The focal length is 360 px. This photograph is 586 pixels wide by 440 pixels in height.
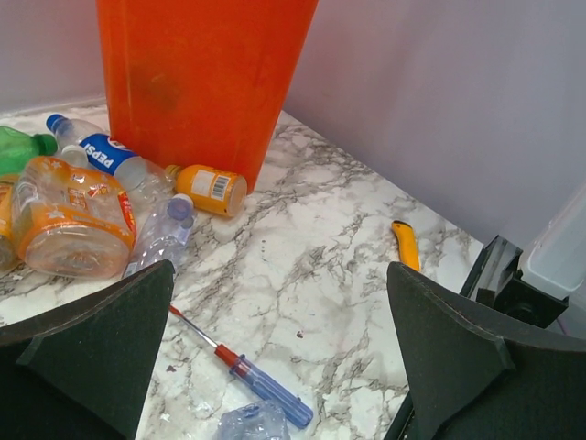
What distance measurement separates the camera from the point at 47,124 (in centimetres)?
54.1

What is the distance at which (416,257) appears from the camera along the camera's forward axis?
0.59 m

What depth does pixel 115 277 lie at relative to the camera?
15.84 inches

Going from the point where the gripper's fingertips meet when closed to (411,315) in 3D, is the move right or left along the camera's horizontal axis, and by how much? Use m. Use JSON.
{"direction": "right", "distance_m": 0.045}

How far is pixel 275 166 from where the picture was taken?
0.69m

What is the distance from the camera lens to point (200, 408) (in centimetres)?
34.6

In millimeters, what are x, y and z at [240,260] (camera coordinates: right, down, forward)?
(-77, 50, 497)

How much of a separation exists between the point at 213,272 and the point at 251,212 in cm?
14.0

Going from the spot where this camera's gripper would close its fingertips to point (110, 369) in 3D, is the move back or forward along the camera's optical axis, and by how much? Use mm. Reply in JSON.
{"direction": "back", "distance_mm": 51}

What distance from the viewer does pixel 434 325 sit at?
100 mm

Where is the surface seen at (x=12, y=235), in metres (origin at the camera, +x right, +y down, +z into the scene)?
(-0.287, 0.011, 0.359)

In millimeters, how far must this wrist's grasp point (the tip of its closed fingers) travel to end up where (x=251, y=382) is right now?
262

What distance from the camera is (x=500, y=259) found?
2.273 ft

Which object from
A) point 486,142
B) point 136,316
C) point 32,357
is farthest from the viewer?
point 486,142

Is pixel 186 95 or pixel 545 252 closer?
pixel 545 252

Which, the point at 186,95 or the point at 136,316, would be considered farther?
the point at 186,95

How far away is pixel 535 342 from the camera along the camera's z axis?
0.221 feet

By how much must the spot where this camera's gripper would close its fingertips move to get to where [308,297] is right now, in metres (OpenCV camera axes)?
(0.023, 0.080, 0.336)

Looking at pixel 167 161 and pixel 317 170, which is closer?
pixel 167 161

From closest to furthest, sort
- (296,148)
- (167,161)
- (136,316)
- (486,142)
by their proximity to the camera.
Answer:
(136,316) < (167,161) < (486,142) < (296,148)

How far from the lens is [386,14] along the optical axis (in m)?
0.69

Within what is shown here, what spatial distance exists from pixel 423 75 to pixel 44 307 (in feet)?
2.34

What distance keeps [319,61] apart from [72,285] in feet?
2.21

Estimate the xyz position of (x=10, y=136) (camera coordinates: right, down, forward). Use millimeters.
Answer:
(-379, -117, 471)

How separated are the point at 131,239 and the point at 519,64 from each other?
0.66m

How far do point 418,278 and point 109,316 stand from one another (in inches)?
3.78

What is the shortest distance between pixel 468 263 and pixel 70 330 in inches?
26.85
